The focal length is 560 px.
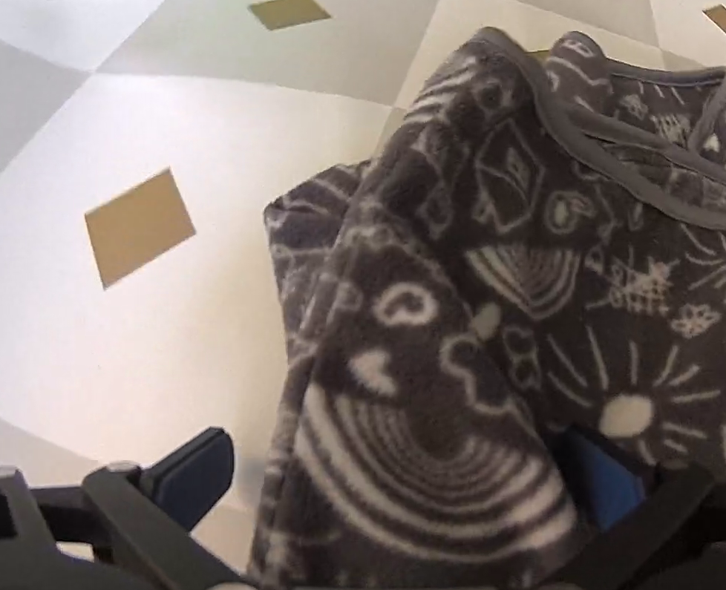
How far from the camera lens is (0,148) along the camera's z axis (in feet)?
0.733

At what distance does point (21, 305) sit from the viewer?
0.186 metres

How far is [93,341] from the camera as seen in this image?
0.595ft

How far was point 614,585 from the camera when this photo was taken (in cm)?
5.9

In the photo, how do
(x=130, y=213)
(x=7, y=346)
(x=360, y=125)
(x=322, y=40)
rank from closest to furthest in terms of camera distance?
1. (x=7, y=346)
2. (x=130, y=213)
3. (x=360, y=125)
4. (x=322, y=40)

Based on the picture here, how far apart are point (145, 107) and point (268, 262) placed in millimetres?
122

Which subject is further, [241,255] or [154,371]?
[241,255]

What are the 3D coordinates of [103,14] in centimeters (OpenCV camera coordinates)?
(-16.9, -18.0, 29.6)

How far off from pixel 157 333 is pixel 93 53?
7.86 inches

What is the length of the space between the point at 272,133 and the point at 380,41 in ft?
0.347

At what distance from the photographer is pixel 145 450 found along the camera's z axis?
0.529 feet

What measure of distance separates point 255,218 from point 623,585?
7.12 inches

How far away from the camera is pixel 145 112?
9.73 inches

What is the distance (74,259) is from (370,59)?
0.600ft

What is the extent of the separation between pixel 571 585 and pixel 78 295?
0.628 feet

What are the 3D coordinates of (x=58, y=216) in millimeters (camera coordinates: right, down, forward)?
(-131, -34, 210)

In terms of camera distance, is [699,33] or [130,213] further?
[699,33]

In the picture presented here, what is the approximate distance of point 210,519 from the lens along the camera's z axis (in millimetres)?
150

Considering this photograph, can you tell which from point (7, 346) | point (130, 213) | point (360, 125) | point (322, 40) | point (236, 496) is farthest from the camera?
point (322, 40)

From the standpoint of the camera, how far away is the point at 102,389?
17.2cm

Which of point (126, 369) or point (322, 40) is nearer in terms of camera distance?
point (126, 369)

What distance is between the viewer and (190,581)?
0.064m

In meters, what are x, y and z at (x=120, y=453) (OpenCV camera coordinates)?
(-0.078, 0.050, 0.161)
